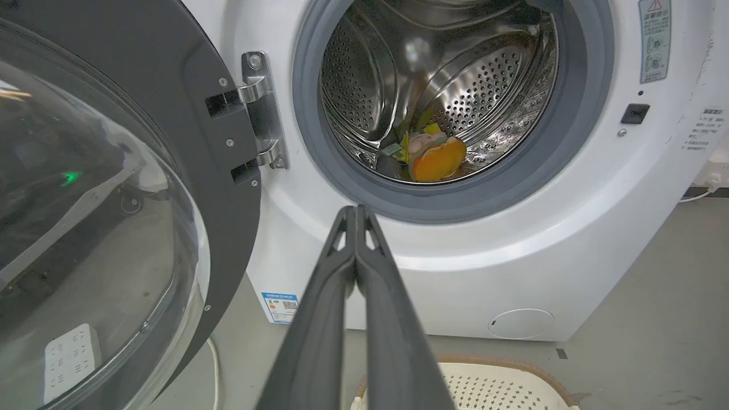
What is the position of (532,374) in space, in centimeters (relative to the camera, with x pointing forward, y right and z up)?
(38.6, 24.9, -25.1)

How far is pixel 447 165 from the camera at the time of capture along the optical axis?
62.3cm

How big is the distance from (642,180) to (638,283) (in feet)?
1.80

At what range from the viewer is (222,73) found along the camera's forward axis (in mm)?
251

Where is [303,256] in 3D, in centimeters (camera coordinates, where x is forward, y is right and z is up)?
(45.1, -9.1, -9.2)

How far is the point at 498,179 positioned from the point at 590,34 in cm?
19.6

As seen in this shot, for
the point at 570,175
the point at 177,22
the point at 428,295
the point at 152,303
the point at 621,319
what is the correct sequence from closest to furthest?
the point at 177,22, the point at 152,303, the point at 570,175, the point at 428,295, the point at 621,319

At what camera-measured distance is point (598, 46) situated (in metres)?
0.25

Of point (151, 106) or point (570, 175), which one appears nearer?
point (151, 106)

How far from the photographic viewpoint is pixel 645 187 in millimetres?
311

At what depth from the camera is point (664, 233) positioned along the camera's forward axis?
75.9 centimetres

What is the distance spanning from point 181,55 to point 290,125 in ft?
0.45

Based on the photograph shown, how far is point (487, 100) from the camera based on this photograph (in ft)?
2.04

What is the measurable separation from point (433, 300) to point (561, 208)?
248 millimetres

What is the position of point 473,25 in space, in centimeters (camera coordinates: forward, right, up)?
(54.8, 23.1, 35.4)

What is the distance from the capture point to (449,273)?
17.12 inches

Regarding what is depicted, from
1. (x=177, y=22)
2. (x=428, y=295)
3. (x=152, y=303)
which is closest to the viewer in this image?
(x=177, y=22)

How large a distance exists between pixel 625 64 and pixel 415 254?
338mm

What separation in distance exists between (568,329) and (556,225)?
0.27m

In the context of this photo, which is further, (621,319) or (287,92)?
(621,319)

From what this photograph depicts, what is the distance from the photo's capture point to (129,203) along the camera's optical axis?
239 millimetres

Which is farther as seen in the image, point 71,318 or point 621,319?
point 621,319

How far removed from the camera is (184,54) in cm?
22.1
